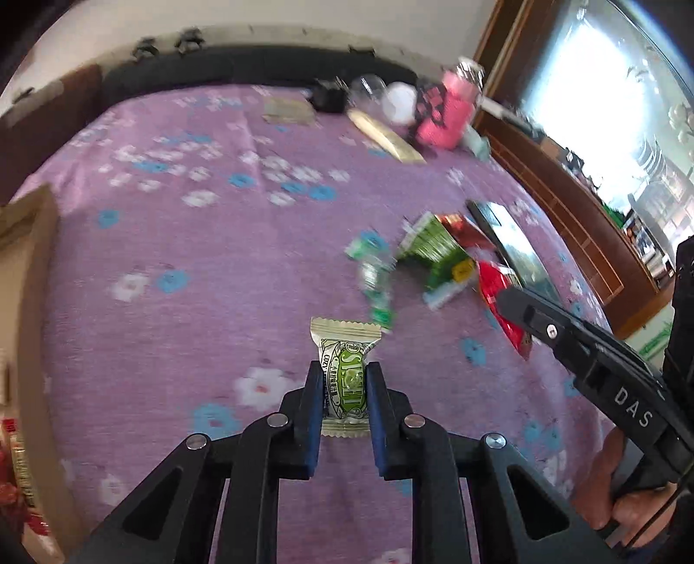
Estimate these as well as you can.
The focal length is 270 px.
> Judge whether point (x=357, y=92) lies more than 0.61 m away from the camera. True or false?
False.
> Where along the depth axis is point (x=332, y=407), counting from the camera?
Roughly 10.8 cm.
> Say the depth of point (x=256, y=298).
15.0 cm, roughly.
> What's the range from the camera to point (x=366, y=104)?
That's 40.7 cm.
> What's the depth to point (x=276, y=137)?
Close to 28.9 cm.
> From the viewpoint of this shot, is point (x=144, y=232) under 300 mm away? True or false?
True.
